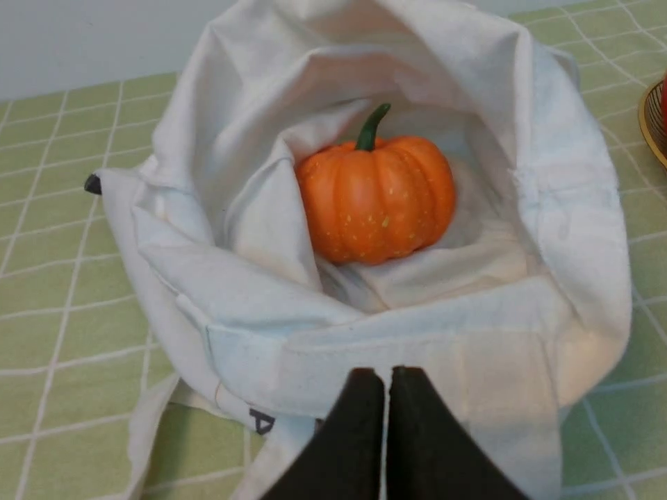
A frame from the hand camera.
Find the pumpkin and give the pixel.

<376, 198>

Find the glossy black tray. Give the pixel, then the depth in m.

I don't see a glossy black tray.

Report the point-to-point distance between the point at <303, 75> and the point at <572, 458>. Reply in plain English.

About 0.205 metres apart.

